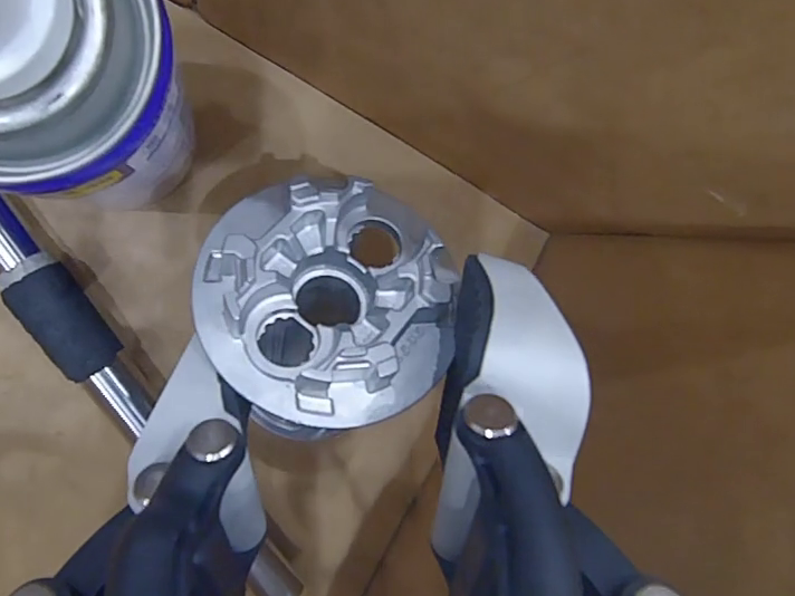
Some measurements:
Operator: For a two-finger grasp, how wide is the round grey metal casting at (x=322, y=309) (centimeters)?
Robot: 5.2 cm.
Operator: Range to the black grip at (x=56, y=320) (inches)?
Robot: 5.8 in.
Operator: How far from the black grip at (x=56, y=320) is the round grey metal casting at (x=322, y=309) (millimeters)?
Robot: 86 mm.
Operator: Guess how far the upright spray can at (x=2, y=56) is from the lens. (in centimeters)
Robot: 6.4 cm.
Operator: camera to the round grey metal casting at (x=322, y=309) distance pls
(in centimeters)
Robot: 11.3 cm.
